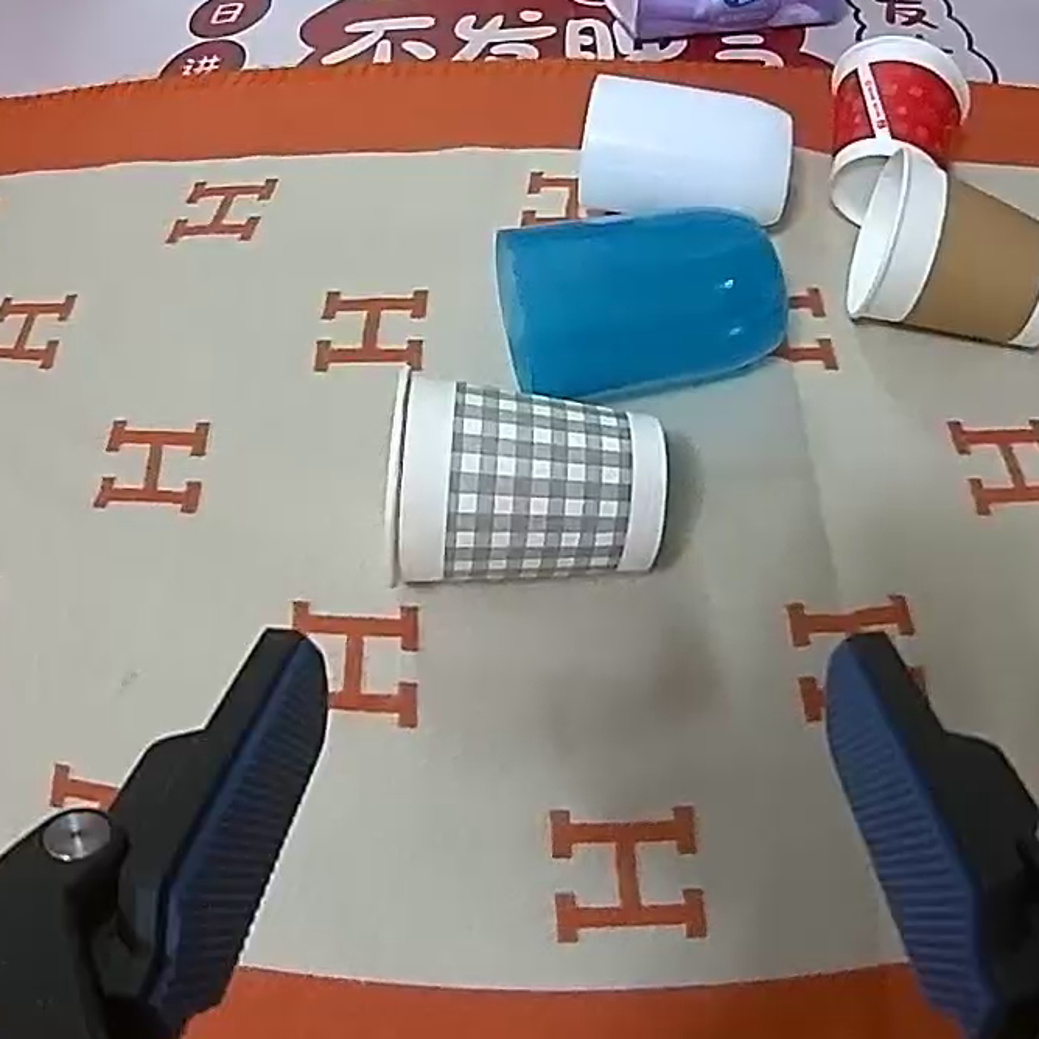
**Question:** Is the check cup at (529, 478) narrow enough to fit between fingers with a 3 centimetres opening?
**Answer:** Nope

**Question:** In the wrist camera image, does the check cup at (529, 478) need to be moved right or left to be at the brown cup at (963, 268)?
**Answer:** Right

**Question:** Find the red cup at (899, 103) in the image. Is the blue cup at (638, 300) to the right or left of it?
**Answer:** Left

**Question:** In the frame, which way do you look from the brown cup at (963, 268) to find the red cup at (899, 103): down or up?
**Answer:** Up

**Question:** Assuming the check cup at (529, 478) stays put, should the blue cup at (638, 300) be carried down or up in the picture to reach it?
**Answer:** Down

